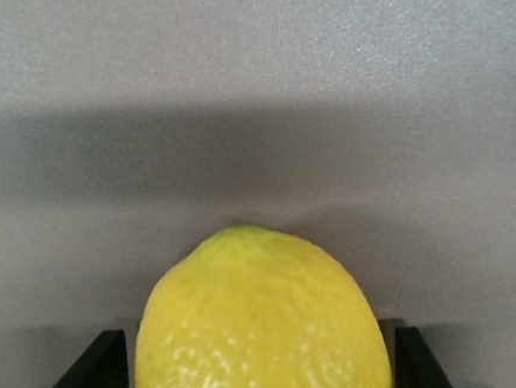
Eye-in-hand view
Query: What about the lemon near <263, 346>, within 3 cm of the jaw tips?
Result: No
